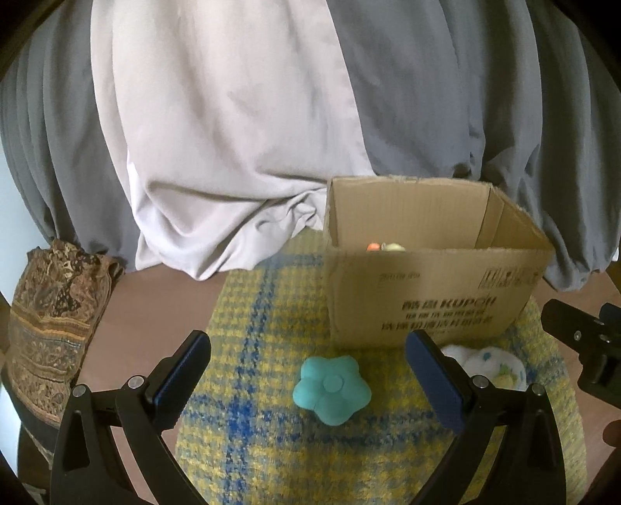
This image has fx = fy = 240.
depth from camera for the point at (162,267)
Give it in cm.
It's roughly 45.8 centimeters from the lens.
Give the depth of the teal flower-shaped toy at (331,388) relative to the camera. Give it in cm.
Estimated at 21.3 centimeters.
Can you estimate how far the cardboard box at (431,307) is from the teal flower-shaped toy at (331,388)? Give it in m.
The distance is about 0.124 meters.
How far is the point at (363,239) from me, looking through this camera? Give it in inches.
It's 12.9 inches away.
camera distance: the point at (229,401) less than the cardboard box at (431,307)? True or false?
false
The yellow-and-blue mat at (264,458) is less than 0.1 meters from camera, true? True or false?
false
